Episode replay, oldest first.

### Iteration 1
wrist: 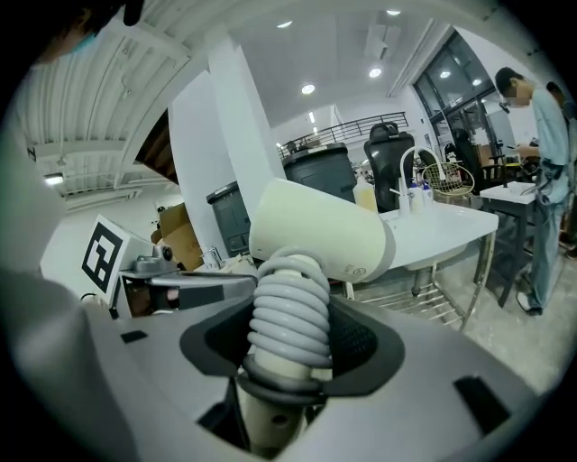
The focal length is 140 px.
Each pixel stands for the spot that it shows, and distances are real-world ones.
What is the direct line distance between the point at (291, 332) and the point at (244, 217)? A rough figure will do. 112 centimetres.
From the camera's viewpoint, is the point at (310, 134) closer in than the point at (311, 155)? No.
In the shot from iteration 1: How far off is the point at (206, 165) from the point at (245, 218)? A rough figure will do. 76 centimetres.

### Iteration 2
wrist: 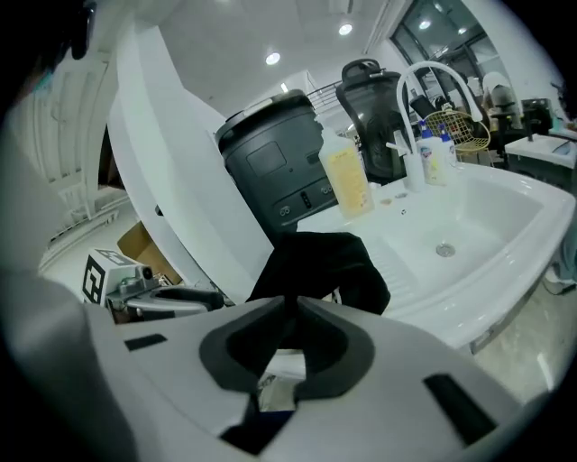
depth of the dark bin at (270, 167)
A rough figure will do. 59 centimetres.
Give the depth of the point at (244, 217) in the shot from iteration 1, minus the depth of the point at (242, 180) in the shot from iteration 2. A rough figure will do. 49 centimetres.
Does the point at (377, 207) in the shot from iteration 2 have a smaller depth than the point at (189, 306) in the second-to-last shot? No.
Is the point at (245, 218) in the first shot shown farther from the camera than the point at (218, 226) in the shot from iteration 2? Yes.
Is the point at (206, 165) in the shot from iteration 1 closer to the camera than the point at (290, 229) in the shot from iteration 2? No.
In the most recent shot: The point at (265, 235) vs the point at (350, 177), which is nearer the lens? The point at (350, 177).
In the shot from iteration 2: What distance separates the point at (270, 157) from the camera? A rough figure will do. 57 centimetres.
